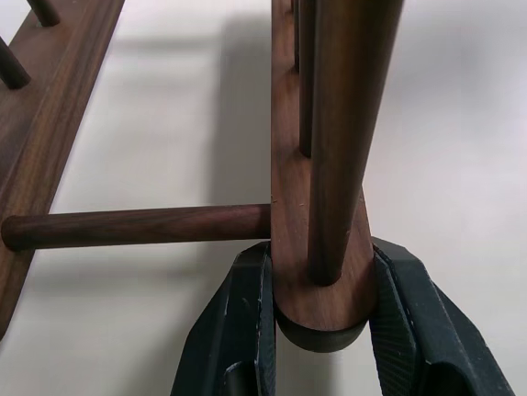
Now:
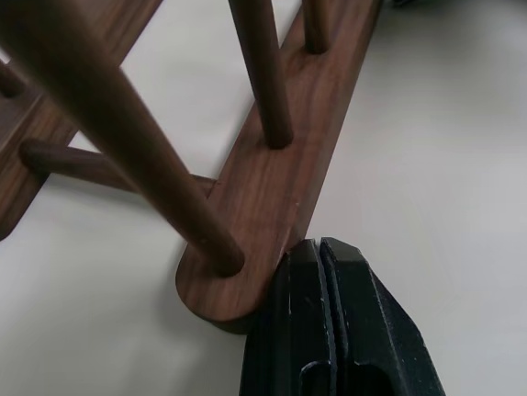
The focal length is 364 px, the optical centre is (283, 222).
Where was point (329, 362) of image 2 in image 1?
on the gripper
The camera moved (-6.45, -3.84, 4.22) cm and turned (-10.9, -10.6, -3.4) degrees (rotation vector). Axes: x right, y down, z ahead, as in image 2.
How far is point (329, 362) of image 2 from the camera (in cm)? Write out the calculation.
Match in image 1: it moves with the camera, so can't triangulate
Estimated depth ≈ 5.7 cm
